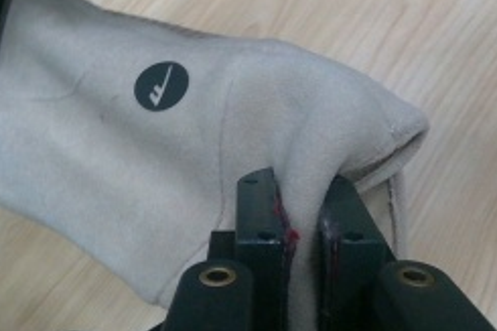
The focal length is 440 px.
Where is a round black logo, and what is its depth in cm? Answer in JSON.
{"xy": [165, 80], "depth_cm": 13.3}
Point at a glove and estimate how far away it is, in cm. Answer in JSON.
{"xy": [124, 110], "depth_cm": 13.4}
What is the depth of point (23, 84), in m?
0.144
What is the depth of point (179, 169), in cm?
12.6
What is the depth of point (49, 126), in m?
0.139
